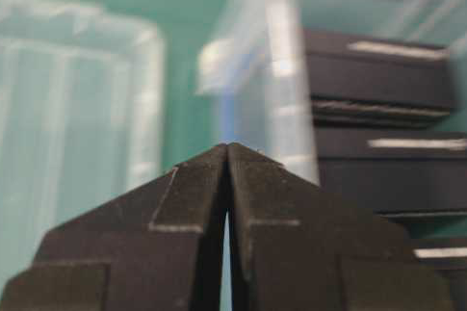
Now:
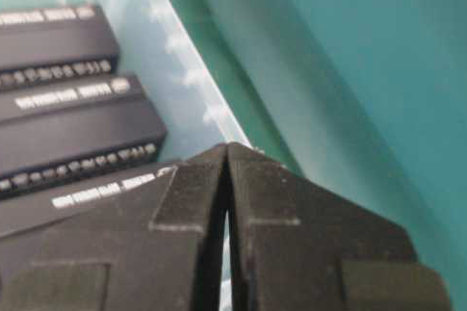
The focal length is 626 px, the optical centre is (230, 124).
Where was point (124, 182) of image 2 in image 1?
[443, 249]
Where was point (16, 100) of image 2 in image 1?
[368, 140]
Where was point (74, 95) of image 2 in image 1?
[416, 146]
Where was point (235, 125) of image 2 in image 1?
out of view
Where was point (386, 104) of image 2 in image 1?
out of view
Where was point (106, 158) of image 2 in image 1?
[424, 213]
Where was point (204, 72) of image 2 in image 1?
out of view
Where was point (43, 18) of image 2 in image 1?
[396, 52]
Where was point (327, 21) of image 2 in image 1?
out of view
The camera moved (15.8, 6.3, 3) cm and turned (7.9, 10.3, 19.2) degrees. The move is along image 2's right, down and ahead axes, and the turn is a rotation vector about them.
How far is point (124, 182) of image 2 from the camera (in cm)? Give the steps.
Same point in image 1: (443, 249)
Lens distortion: small
With the camera's turn undone = (443, 249) rotated by (-7.9, -10.3, -19.2) degrees = (372, 273)
Shift in x = 372 - 124 = 248 px
Pixels from centre = 372 - 230 = 142 px
Depth = (focal length * move right - pixels from centre * move ahead) / shift = (626 * 15.8 - 142 * 3) / 248 = (9890.8 - 426) / 248 = 9464.8 / 248 = 38.2 cm
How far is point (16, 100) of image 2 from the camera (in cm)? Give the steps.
Same point in image 1: (368, 140)
Lens distortion: small
With the camera's turn undone = (368, 140) rotated by (-7.9, -10.3, -19.2) degrees = (268, 197)
Shift in x = 268 - 16 = 252 px
Pixels from centre = 268 - 230 = 38 px
Depth = (focal length * move right - pixels from centre * move ahead) / shift = (626 * 15.8 - 38 * 3) / 252 = (9890.8 - 114) / 252 = 9776.8 / 252 = 38.8 cm
